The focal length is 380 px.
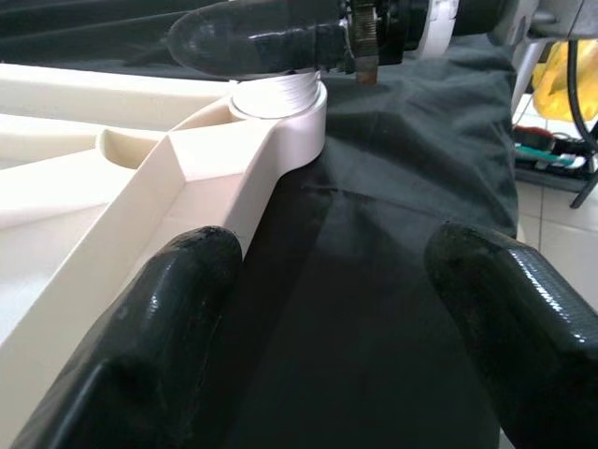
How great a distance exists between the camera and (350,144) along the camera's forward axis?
0.816ft

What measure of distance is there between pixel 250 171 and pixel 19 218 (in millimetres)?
124

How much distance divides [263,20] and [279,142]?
0.067 meters

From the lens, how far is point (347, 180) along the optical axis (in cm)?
22.7

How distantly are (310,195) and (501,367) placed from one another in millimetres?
158

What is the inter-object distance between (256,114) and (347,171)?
0.066 meters

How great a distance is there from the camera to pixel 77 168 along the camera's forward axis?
0.621 ft

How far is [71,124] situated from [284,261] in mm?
144

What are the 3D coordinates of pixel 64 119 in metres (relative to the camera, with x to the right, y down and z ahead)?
(-0.157, -0.070, 0.251)

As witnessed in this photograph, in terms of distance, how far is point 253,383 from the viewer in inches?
5.66

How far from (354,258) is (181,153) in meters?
0.105

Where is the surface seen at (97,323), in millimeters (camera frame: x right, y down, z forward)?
(-34, 16, 63)

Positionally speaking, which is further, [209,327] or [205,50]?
[205,50]

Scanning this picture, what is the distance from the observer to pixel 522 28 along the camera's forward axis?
0.574 ft

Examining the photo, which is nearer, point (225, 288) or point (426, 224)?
point (225, 288)

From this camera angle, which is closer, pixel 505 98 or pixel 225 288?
pixel 225 288

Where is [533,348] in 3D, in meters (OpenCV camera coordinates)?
(0.038, 0.020, 0.062)

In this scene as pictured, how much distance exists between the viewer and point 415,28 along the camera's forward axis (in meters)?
0.166

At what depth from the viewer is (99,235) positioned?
149mm

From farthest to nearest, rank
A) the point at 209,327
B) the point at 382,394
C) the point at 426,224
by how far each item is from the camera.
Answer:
1. the point at 426,224
2. the point at 382,394
3. the point at 209,327

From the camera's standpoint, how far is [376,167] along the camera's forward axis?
232 mm

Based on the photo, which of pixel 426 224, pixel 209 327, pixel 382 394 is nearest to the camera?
pixel 209 327

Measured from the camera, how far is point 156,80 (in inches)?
9.18
